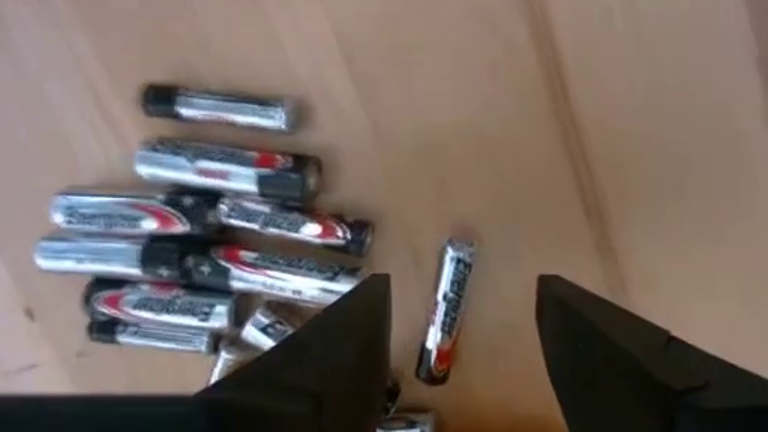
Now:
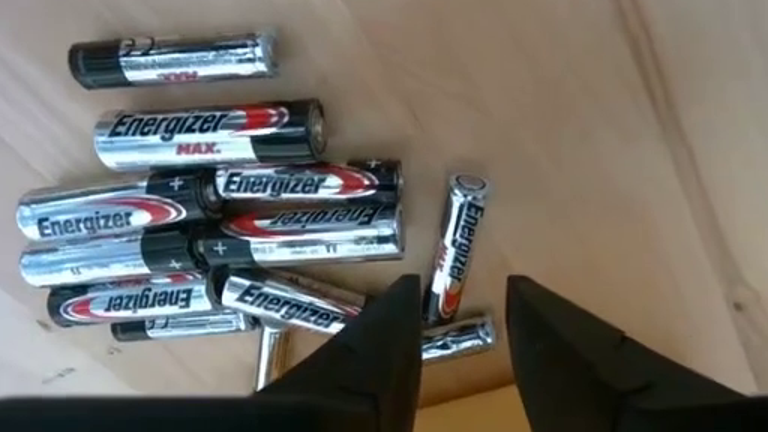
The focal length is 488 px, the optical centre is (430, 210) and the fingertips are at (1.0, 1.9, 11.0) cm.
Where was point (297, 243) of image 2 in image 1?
[270, 279]
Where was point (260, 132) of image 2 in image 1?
[265, 171]
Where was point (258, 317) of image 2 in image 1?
[220, 340]
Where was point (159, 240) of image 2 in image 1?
[158, 248]
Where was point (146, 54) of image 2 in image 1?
[195, 97]
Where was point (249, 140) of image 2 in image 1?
[256, 176]
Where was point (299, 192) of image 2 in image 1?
[283, 229]
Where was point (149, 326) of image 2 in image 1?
[120, 330]
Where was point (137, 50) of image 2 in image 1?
[190, 92]
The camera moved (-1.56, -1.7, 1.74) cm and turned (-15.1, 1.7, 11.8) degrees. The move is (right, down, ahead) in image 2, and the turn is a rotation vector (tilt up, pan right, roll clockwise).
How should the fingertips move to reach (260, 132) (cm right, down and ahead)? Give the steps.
In image 1: (265, 171)
Lens distortion: small
With the camera's turn undone = (265, 171) rotated by (15.1, -1.7, -11.8) degrees = (222, 75)
Shift in y = 75 - 132 = -57 px
Pixels from centre = 75 - 210 = -135 px
Depth = (focal length · move down - pixels from centre · move ahead) / shift = (488 · (-1.7) - (-135) · 1.74) / (-57) = (-829.6 - (-234.9)) / (-57) = -594.7 / (-57) = 10.4 cm
Right of the camera = (x - centre x) · depth / focal length = (260 - 430) · 10.4 / 488 = -3.6 cm
Down from the camera = (y - centre y) · depth / focal length = (132 - 210) · 10.4 / 488 = -1.7 cm
Offset = (right, down, depth) - fingertips = (-3.6, -1.7, 10.4) - (1.0, 1.9, 11.0) = (-4.6, -3.6, -0.6) cm
Between the fingers? no
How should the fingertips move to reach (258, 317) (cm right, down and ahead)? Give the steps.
In image 1: (220, 340)
Lens distortion: small
With the camera's turn undone = (220, 340) rotated by (15.1, -1.7, -11.8) degrees = (230, 250)
Shift in y = 250 - 317 = -67 px
Pixels from centre = 250 - 210 = 40 px
Depth = (focal length · move down - pixels from centre · move ahead) / shift = (488 · (-1.7) - 40 · 1.74) / (-67) = (-829.6 - 69.6) / (-67) = -899.2 / (-67) = 13.4 cm
Right of the camera = (x - centre x) · depth / focal length = (258 - 430) · 13.4 / 488 = -4.7 cm
Down from the camera = (y - centre y) · depth / focal length = (317 - 210) · 13.4 / 488 = 2.9 cm
Offset = (right, down, depth) - fingertips = (-4.7, 2.9, 13.4) - (1.0, 1.9, 11.0) = (-5.7, 1.0, 2.4) cm
Between the fingers? no
